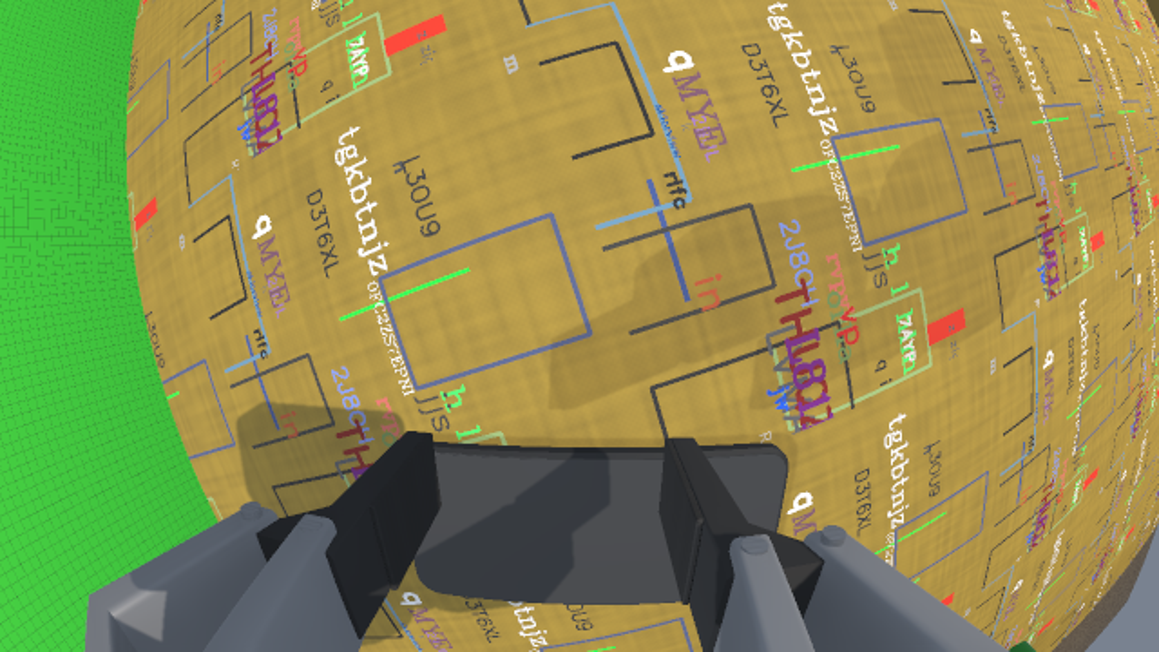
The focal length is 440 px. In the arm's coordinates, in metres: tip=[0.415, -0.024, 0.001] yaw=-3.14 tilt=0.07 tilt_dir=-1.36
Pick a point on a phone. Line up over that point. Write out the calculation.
Phone: pixel (573, 520)
Going straight down, the gripper lands at: (558, 426)
Gap right in the picture ≈ 0.005 m
Gap up in the picture ≈ -0.034 m
Picture right, in the arm's axes = (cos(yaw), sin(yaw)) = (cos(-3.14), sin(-3.14)) = (-1.000, -0.002)
Picture up, in the arm's axes = (-sin(yaw), cos(yaw)) = (0.002, -1.000)
Move = gap right × picture right + gap up × picture up = 0.005 × (-1.000, -0.002) + (-0.034) × (0.002, -1.000) = (-0.005, 0.034) m
Goal = tip + move = (0.415, -0.024) + (-0.005, 0.034) = (0.410, 0.010) m
Distance to move = √((-0.005)² + 0.034²) = 0.034 m
Lined up already (within 0.02 m)? 0.034 ≥ 0.02, so no
